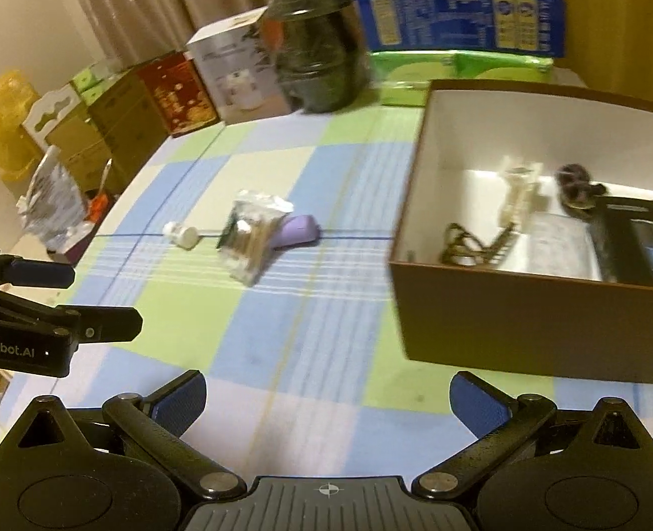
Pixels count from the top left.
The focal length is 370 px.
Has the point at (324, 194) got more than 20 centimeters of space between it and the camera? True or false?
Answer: True.
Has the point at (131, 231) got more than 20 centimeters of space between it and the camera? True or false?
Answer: True.
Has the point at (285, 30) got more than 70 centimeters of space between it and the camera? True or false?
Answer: False.
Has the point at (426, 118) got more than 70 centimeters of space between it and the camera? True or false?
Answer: False.
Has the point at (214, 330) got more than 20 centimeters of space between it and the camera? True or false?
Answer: True.
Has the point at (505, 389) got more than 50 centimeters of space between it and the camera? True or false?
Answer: False.
